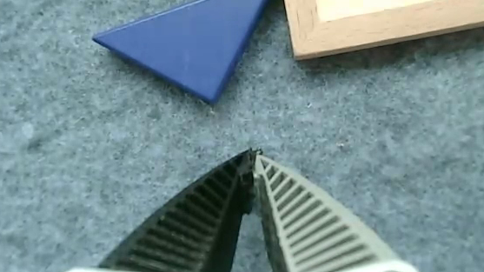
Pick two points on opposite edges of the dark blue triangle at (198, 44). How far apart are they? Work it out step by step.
True size ≈ 3.3 cm
Endpoints: (184, 4), (217, 99)
Size in pixels = √((217 − 184)² + (99 − 4)²) = 101 px
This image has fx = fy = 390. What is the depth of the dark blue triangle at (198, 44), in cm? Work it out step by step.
Distance = focal length × true size ÷ size in pixels = 390 × 3.3 ÷ 101 = 12.7 cm
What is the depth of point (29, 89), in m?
0.143
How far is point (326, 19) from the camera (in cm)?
13.1
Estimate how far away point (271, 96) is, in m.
0.135
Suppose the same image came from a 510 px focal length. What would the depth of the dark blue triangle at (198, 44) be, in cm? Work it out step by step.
Distance = focal length × true size ÷ size in pixels = 510 × 3.3 ÷ 101 = 16.7 cm
